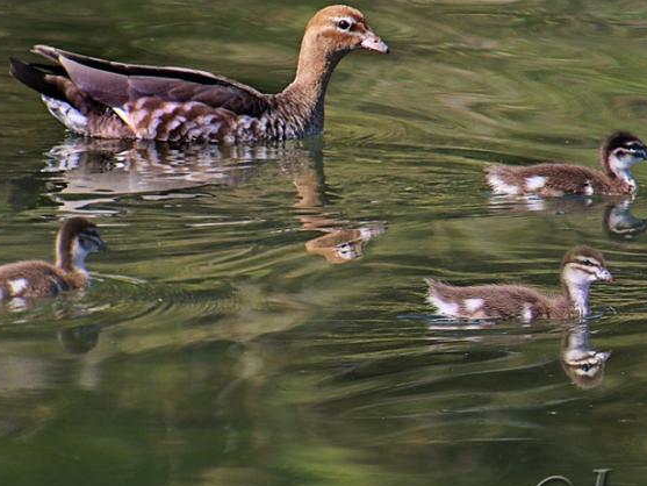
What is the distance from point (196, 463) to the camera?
13572 mm

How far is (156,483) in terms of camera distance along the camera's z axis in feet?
43.3

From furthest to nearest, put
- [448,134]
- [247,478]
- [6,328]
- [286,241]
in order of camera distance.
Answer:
[448,134], [286,241], [6,328], [247,478]

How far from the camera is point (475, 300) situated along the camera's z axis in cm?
1671

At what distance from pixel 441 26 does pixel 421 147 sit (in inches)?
220

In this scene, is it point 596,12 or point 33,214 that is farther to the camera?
point 596,12

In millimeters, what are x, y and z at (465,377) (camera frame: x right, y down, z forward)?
(496, 470, 15417)

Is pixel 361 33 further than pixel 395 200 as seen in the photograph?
Yes

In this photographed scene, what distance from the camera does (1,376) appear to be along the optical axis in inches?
594

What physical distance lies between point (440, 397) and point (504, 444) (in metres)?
0.89

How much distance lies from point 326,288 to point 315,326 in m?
1.02

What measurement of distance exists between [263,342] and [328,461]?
98.5 inches

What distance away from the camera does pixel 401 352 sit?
52.1 ft

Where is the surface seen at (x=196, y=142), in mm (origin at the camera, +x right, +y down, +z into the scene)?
(-696, -552, 24148)

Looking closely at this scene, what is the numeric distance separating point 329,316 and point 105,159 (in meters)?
6.48

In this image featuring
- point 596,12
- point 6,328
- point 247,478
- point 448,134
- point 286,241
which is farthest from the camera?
point 596,12

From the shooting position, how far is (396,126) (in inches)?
961

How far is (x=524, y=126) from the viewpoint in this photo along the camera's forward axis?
2428 centimetres

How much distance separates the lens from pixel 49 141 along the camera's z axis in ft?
78.1

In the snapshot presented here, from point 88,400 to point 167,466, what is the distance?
121cm

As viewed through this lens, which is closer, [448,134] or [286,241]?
[286,241]

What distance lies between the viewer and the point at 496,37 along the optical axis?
1107 inches

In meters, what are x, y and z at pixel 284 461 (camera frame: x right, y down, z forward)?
(-0.12, 0.67, 13.60)
